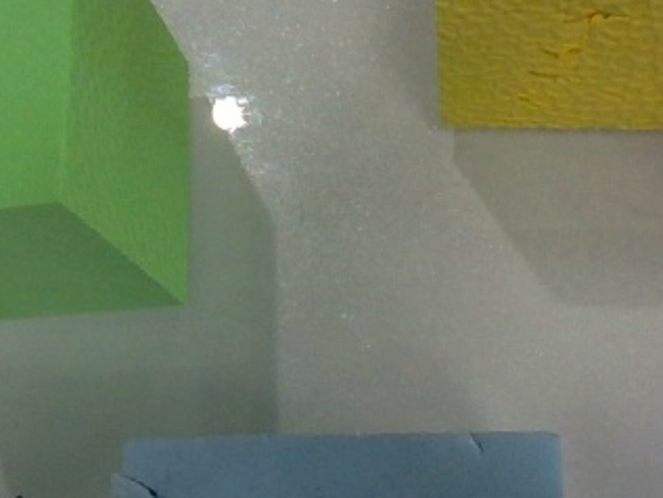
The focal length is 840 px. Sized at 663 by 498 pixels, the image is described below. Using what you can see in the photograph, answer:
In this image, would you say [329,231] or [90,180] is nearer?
[90,180]

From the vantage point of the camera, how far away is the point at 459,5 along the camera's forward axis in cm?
14.7

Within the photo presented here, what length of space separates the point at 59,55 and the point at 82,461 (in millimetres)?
91

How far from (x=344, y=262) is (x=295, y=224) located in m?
0.014

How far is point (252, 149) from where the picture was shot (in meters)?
0.199

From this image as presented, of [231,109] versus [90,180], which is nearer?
[90,180]

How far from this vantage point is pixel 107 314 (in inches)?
7.50

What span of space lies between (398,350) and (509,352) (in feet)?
0.075

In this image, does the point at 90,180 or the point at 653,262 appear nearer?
the point at 90,180

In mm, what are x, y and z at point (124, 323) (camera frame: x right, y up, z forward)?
(-48, -17, 189)

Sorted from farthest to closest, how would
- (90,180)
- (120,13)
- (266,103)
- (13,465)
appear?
(266,103) > (13,465) > (120,13) > (90,180)

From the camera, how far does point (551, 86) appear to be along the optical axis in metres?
0.169

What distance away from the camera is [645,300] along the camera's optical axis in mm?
175

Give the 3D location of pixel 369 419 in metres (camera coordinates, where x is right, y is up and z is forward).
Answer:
(0.008, -0.036, 0.174)

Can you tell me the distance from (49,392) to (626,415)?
4.94 inches

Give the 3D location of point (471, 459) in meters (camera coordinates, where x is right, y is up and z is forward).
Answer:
(0.017, -0.026, 0.103)

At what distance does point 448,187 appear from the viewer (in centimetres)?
18.9

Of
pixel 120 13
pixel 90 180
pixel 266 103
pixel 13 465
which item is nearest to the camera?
pixel 90 180

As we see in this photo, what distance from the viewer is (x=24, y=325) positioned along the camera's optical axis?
0.193 meters

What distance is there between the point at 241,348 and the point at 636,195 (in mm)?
90

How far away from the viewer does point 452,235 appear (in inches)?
7.29

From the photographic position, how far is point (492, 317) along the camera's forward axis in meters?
0.178

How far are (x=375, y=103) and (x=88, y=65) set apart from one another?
0.076 metres
